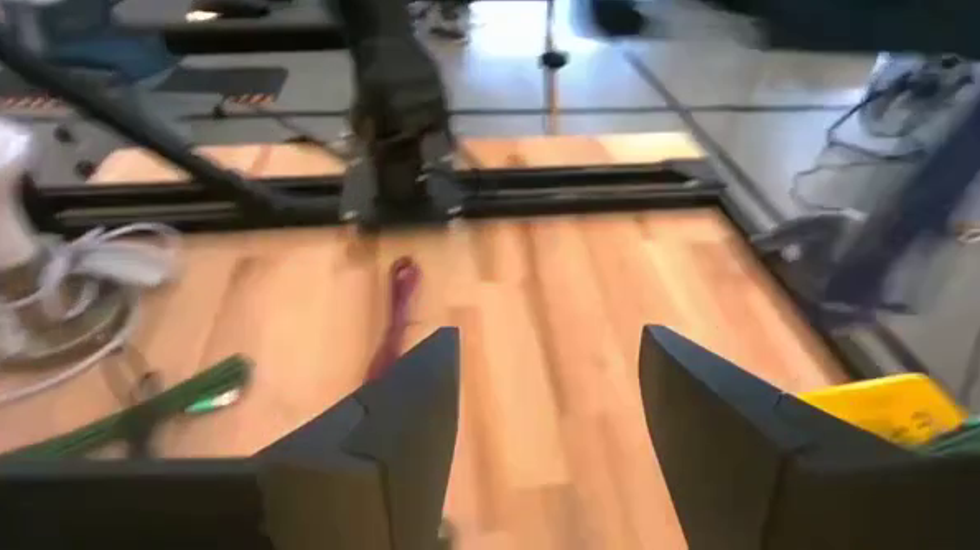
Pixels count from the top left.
Is the gripper currently to the right of the yellow basket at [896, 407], so that it must move left? Return a boolean.
false
By how much should the gripper move forward to bring its tips level with the yellow basket? Reply in plain English.
Around 224 millimetres to go.
